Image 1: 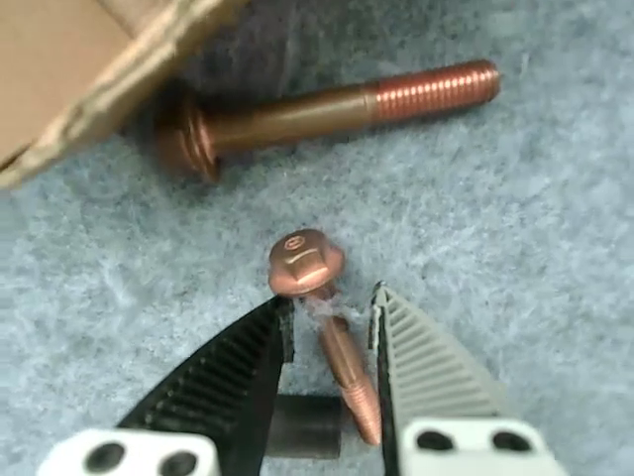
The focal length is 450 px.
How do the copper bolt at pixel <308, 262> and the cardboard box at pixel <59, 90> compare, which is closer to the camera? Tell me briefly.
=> The cardboard box sits closer.
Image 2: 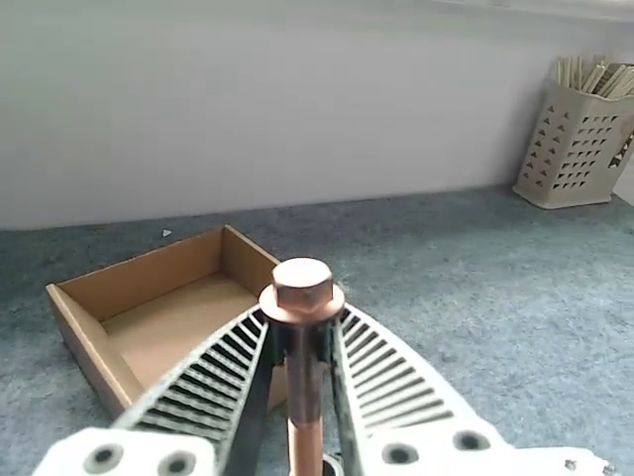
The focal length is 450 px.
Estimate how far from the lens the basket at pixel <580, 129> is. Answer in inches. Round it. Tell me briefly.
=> 22 inches or so.
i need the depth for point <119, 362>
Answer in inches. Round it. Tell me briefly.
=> It's roughly 12 inches from the lens.
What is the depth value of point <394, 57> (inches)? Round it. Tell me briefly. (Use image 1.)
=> Around 4 inches.
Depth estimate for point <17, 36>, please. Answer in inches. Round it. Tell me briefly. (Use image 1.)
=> The depth is 3 inches.
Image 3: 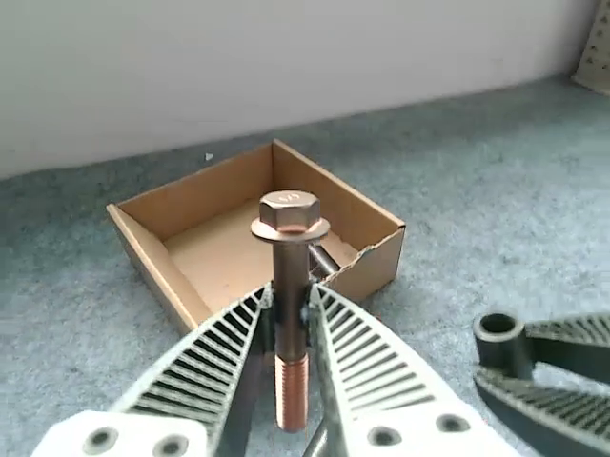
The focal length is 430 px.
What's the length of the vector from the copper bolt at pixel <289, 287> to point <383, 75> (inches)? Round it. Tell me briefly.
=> roughly 17 inches
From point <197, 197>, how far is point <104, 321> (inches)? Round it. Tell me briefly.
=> I'd say 5 inches.
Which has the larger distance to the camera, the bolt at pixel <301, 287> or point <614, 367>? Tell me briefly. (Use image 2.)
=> Point <614, 367> is further.
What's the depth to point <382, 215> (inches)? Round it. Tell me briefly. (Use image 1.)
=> It's roughly 5 inches from the lens.
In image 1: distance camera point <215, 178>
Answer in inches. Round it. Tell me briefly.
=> About 4 inches.
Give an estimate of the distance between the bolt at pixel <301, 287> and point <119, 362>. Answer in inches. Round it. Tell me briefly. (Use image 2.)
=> My estimate is 10 inches.
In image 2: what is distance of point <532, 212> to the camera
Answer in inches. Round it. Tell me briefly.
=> Roughly 24 inches from the viewpoint.
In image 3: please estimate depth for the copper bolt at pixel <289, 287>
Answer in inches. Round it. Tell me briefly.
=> 5 inches, roughly.
